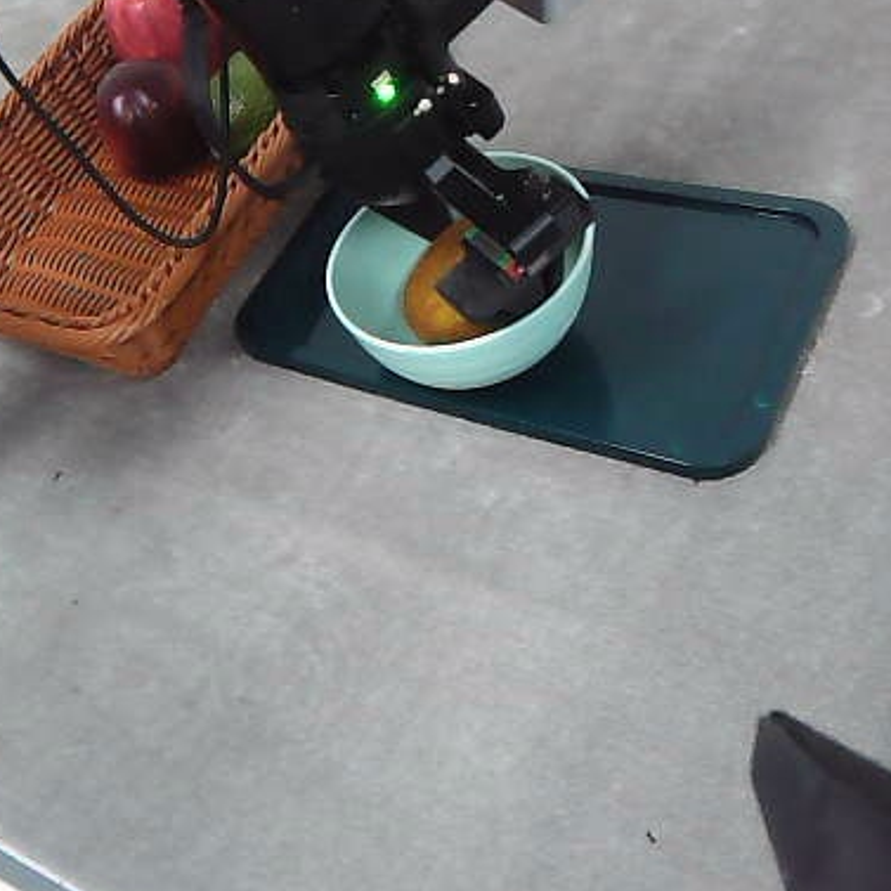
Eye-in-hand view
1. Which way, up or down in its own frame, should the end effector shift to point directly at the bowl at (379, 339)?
Down.
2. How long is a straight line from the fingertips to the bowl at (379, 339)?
14.5 inches.
